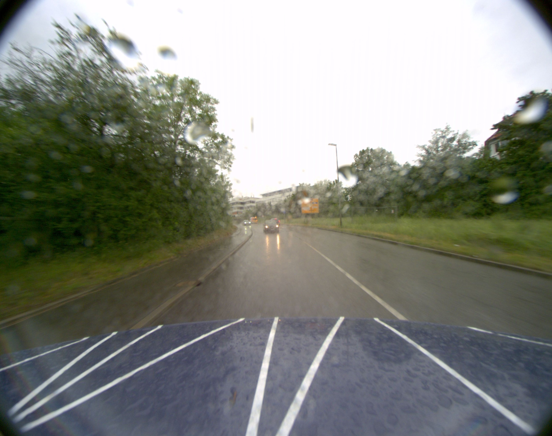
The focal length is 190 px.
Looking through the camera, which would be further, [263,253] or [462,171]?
[462,171]

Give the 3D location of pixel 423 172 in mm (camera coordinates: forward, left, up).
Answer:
(27786, -20956, 6894)

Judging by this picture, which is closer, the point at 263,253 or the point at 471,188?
the point at 263,253

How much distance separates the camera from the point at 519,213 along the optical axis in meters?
15.0

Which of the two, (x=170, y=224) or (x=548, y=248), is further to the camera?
(x=170, y=224)

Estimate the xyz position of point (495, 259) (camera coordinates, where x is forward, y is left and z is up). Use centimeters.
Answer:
(542, -610, -111)

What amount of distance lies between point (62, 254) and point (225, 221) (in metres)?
16.0

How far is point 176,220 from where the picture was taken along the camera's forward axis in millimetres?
10288

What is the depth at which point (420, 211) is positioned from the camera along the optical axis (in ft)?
79.5

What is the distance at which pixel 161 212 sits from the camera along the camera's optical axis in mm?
9238

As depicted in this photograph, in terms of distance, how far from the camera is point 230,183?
95.7 ft

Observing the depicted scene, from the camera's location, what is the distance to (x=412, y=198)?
2866cm

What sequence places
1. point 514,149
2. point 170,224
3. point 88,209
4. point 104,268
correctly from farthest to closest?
point 514,149 → point 170,224 → point 88,209 → point 104,268

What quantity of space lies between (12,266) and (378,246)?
1415 cm

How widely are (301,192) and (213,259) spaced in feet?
154

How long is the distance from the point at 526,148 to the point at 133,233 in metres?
28.0

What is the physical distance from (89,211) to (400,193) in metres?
32.7

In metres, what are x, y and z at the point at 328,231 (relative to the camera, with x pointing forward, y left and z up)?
(18.51, -4.86, -1.13)

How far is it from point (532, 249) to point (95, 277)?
1234cm

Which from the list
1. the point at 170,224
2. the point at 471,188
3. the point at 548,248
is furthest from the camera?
the point at 471,188

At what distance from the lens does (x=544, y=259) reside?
15.9ft

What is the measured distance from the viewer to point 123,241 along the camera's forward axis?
8.08 m

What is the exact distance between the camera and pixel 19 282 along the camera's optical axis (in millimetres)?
5267
